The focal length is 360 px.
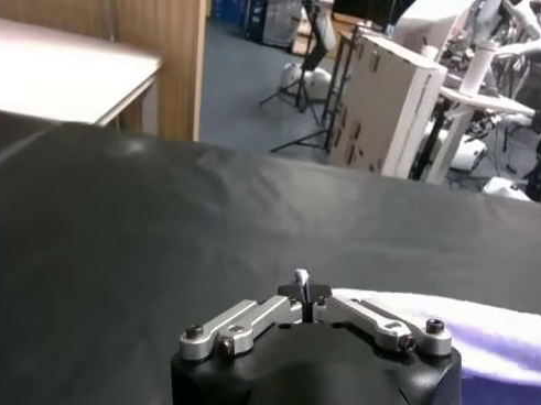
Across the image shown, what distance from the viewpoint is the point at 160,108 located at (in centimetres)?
111.3

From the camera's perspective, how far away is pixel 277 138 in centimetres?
274.4

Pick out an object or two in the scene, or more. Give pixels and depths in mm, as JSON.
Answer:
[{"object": "black cover", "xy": [157, 221], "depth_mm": 393}]

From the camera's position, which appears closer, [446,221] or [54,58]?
[446,221]

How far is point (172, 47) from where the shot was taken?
1004mm

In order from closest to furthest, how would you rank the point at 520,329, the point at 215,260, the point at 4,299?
1. the point at 520,329
2. the point at 4,299
3. the point at 215,260

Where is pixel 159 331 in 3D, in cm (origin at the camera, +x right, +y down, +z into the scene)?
(-8.5, 9.9, 28.2)

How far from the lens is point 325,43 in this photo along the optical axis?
3409 millimetres

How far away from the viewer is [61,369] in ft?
0.807

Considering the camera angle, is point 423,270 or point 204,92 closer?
point 423,270

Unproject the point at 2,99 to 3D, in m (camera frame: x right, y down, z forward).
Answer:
(-0.424, -0.163, 0.592)

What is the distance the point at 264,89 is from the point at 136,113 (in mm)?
2829

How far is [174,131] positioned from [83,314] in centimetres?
89.1

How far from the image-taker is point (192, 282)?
33.1 cm

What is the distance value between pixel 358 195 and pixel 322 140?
2.357m

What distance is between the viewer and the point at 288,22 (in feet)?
18.360

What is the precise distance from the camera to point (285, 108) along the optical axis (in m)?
3.373

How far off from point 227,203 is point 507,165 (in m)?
3.426
